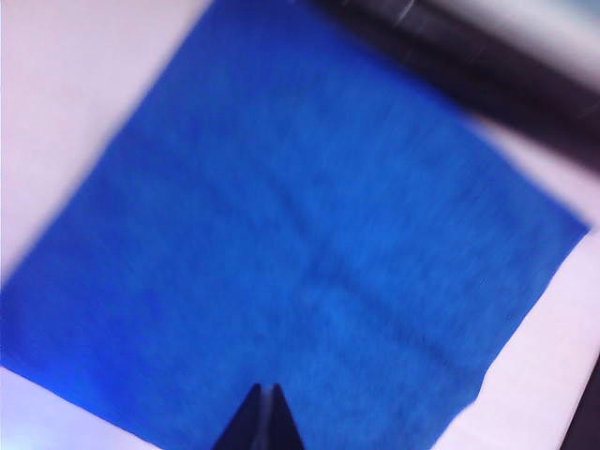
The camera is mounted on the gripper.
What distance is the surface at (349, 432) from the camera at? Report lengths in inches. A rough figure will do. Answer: ~12 inches.
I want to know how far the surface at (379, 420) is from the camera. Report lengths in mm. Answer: ~306 millimetres.
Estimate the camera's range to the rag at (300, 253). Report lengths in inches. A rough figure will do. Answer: ~11 inches.
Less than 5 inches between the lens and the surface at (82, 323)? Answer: No.
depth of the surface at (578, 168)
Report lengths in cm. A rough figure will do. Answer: ~31 centimetres.
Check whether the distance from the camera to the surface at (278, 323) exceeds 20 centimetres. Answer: Yes.
